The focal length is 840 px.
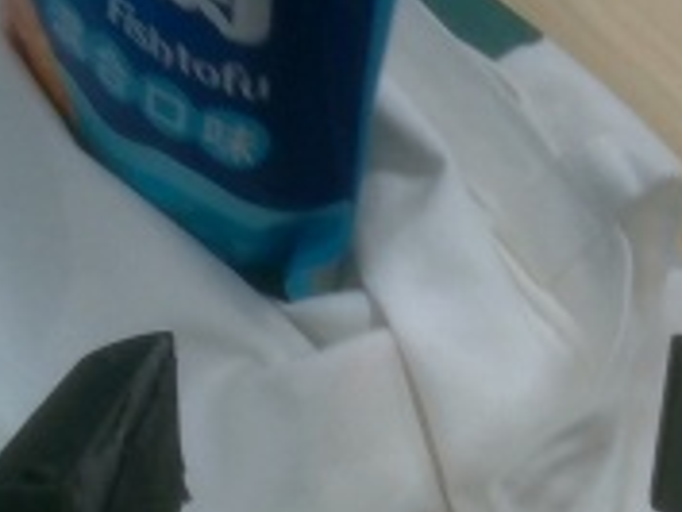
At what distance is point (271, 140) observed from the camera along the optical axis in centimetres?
16.7

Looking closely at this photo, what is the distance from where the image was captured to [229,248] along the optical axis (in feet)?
0.650

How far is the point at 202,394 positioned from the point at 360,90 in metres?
0.085

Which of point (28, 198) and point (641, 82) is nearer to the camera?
point (28, 198)

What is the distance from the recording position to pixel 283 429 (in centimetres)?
19.3

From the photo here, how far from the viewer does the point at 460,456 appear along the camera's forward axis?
0.668ft

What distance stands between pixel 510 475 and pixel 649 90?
0.184 meters

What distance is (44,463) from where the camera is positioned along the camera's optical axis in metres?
0.068

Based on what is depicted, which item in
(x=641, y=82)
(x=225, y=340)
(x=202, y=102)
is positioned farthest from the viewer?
(x=641, y=82)

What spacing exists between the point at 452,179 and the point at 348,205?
40mm

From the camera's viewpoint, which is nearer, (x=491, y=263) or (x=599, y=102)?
(x=491, y=263)

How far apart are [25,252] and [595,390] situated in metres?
0.144

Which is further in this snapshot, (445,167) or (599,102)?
(599,102)

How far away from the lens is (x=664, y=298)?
231mm

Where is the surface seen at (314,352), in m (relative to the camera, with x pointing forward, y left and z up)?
(0.197, 0.006, -0.023)

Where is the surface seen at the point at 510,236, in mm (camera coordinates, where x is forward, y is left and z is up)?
(224, -45, 5)

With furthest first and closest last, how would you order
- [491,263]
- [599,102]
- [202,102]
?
[599,102] > [491,263] > [202,102]

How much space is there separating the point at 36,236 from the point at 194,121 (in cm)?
6.5

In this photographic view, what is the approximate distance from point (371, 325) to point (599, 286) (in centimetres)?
5.8

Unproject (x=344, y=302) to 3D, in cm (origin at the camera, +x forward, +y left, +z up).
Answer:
(21.5, -0.1, -1.2)

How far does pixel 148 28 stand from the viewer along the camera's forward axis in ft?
0.515

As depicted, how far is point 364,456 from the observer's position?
20.0cm

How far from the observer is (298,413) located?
19.3 centimetres
